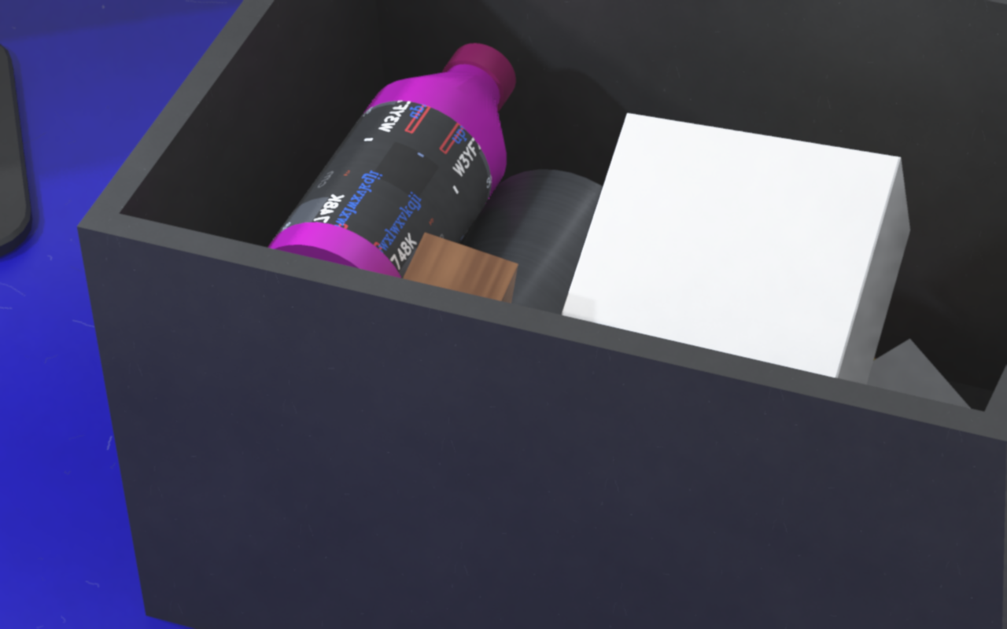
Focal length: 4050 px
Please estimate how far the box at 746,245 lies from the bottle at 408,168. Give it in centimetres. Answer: 15 centimetres
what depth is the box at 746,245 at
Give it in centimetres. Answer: 162 centimetres
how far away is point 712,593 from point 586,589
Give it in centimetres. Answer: 6 centimetres
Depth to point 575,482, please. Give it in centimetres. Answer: 157 centimetres
